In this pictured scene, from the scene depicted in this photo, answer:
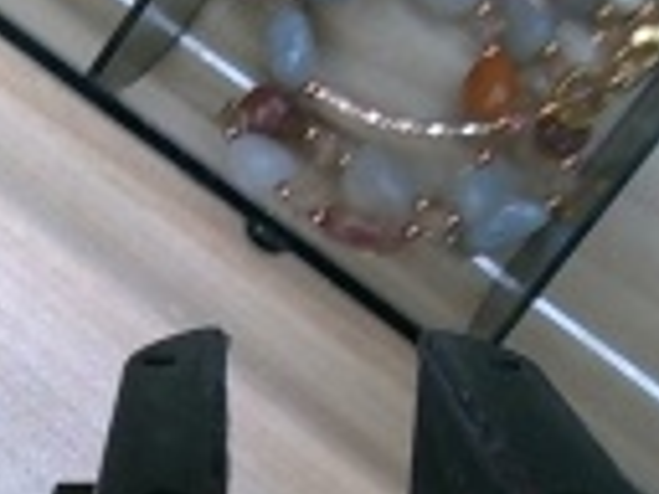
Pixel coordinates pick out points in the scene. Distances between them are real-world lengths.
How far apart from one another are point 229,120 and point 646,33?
0.058m

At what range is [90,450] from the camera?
0.536 ft

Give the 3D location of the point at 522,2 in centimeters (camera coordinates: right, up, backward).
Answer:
(2.6, 3.3, -16.0)

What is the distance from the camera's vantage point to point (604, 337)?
0.163 meters

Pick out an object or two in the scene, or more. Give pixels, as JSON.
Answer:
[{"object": "beaded bracelet", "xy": [429, 54]}]

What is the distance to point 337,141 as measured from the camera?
0.162 meters

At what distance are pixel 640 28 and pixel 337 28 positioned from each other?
4.1cm

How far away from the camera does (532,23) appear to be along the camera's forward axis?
0.526 feet

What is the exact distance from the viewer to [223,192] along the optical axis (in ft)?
0.535

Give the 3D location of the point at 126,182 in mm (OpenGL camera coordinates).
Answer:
(-30, 9, -163)

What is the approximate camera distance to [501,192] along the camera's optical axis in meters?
0.162

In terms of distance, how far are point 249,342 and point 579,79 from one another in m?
0.058

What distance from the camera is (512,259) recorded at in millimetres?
161

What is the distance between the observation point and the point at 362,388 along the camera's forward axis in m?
0.163
